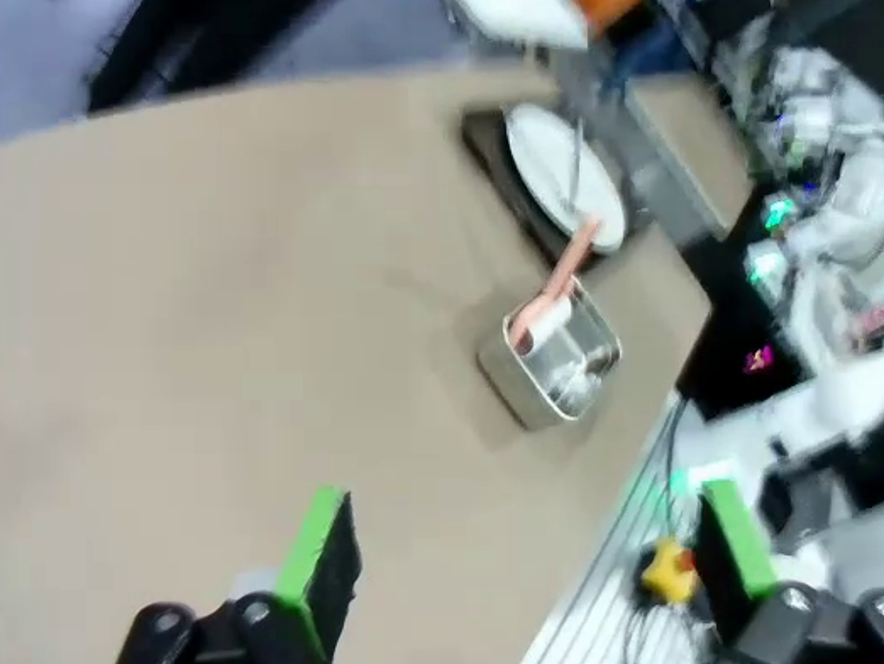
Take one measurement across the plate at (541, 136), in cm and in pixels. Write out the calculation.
Actual size: about 26.5 cm
Opposite edges: (514, 109), (617, 246)
Size in the image = sqrt((617 - 514)^2 + (246 - 109)^2) = 171 px
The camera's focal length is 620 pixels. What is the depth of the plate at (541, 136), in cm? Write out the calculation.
Depth = focal length * actual size / size in the image = 620 * 26.5 / 171 = 96.1 cm
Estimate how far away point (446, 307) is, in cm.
62.9
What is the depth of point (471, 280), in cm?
68.1
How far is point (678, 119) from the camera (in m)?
2.149
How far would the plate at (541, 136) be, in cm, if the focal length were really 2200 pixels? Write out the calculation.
Depth = focal length * actual size / size in the image = 2200 * 26.5 / 171 = 340.9 cm
